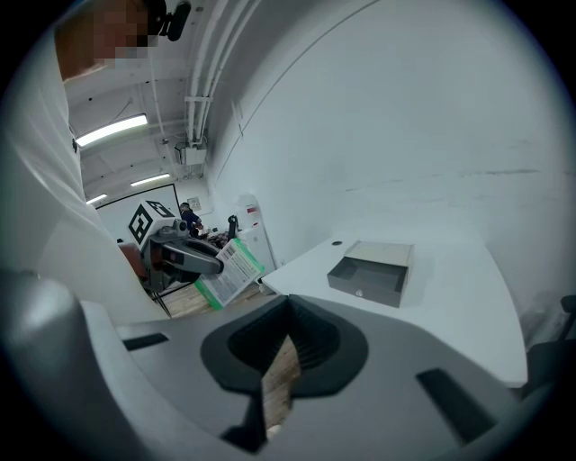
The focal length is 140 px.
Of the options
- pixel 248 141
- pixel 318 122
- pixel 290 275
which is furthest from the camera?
pixel 248 141

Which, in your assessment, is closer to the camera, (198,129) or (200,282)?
(200,282)

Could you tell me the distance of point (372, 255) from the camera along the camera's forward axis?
1.414ft

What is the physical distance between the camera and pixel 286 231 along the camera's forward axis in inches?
54.06

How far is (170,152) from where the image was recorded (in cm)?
229.0

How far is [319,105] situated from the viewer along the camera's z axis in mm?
659

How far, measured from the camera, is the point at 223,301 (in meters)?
0.201

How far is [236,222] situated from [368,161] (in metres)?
2.562

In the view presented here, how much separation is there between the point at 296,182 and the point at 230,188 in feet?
5.855

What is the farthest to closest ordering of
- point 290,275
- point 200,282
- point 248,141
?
point 248,141
point 290,275
point 200,282

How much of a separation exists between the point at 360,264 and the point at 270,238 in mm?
1334

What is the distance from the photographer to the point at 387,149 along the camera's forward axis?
49.9cm

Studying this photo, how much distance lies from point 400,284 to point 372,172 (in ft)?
1.779

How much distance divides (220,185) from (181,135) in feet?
4.835

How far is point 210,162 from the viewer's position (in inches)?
124.69

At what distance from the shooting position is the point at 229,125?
166.2cm

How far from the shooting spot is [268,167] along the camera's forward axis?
4.176 feet

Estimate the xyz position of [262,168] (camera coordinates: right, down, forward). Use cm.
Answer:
(-28.0, -65.1, 136.9)

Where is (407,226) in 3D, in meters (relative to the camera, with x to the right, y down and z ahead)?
(0.574, -0.016, 0.536)

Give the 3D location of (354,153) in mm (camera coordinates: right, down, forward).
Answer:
(352, -409, 634)

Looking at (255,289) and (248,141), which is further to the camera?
(255,289)

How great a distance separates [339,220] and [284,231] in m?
0.667

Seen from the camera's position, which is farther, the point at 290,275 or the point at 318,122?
the point at 318,122
